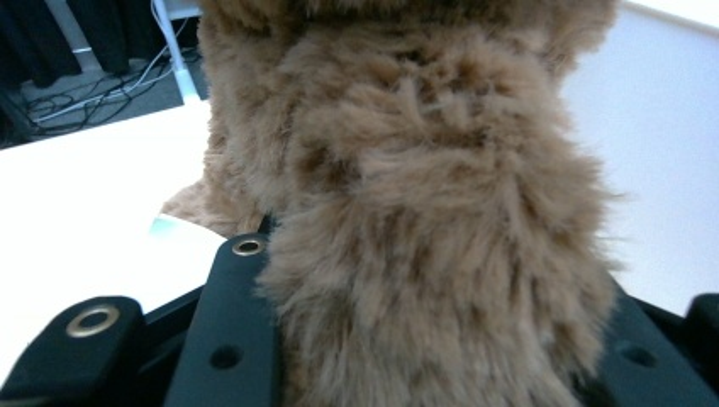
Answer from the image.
What depth would a depth sensor at the camera report for pixel 58,299? No need to be exact. Answer: 21 cm.
If I'm looking through this camera, how far away is pixel 156,107? No need to be exact. Answer: 152 cm.
Range to pixel 126,192? No need to be exact. Answer: 27 cm.
Is pixel 19,53 in front of pixel 129,158, as seen from the camera? Answer: No.
Camera distance of pixel 41,161? No need to be exact. Answer: 29 cm.
At what distance from the camera does pixel 90,72 appear? No need to be exact. Answer: 171 cm.
dist pixel 41,161 to pixel 19,53? No need to be exact. Answer: 174 cm.
